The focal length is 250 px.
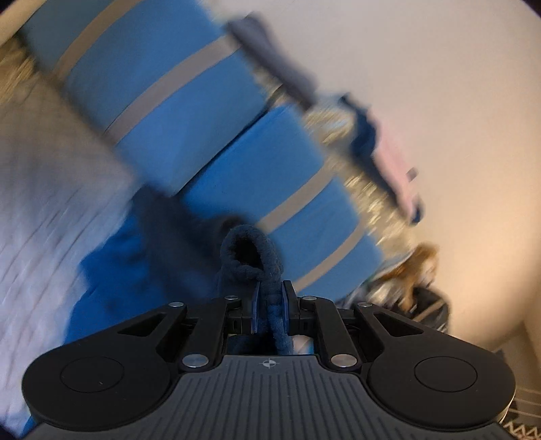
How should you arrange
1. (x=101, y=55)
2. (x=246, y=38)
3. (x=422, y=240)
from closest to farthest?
(x=101, y=55)
(x=246, y=38)
(x=422, y=240)

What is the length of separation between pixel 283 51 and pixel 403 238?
0.774 meters

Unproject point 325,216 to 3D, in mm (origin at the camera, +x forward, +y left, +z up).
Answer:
(625, -143, 27)

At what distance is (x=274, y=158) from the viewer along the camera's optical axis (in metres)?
0.541

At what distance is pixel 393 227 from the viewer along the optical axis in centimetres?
81.0

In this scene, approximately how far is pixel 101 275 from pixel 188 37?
44.2cm

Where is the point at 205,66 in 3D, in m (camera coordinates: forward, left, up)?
(0.405, 0.124, 0.310)

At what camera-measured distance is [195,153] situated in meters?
0.492

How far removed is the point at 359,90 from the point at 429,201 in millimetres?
576

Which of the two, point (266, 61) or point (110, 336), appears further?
point (266, 61)

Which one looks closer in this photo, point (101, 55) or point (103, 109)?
point (101, 55)

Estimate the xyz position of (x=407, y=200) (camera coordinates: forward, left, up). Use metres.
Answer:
(0.699, -0.435, 0.081)

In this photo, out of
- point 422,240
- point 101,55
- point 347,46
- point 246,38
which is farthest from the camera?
point 422,240

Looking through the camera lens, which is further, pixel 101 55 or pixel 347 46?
pixel 347 46

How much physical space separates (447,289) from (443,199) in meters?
0.708

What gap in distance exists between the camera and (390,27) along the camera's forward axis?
0.550 m

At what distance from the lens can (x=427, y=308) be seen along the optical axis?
3.425 ft

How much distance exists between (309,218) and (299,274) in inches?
6.73

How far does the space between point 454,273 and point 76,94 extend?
179.8 centimetres

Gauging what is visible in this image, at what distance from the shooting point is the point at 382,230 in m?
0.815

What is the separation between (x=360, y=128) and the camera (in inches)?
24.52

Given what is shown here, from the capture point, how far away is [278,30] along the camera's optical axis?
60.2cm

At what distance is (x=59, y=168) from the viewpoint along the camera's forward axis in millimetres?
322
